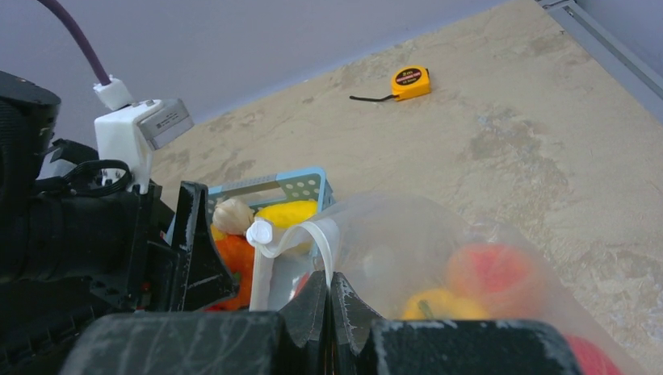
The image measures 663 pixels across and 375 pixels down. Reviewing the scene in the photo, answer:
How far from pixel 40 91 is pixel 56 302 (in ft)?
0.803

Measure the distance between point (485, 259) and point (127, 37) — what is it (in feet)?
2.248

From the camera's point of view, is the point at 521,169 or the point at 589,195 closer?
the point at 589,195

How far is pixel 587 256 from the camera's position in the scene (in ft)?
1.016

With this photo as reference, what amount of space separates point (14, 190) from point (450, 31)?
614 mm

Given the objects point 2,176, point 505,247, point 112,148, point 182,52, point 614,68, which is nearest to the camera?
point 2,176

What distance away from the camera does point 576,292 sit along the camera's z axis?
0.296 m

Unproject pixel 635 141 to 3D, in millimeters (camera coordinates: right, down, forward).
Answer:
(313, -48, 356)

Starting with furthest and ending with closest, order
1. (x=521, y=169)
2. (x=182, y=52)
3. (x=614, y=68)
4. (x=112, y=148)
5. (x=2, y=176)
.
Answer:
(x=182, y=52) > (x=614, y=68) > (x=521, y=169) > (x=112, y=148) > (x=2, y=176)

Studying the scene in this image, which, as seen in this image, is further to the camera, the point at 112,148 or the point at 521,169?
the point at 521,169

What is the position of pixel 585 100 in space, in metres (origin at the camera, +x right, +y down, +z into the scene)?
(0.301, -0.103, 0.409)

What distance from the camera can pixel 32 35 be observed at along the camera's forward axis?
62.4cm

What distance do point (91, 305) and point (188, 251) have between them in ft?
0.554

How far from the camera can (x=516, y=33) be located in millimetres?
527

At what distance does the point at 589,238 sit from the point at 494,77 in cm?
26.4

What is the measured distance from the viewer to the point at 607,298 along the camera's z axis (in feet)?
0.935

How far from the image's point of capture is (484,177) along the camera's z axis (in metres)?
0.401

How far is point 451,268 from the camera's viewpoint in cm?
30.0

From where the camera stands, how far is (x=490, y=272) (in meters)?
0.303

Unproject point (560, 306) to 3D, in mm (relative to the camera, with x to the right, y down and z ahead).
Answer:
(191, 100, 288)

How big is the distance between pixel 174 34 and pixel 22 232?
53.9 centimetres

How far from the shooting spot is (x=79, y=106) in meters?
0.737

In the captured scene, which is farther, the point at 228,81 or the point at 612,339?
the point at 228,81
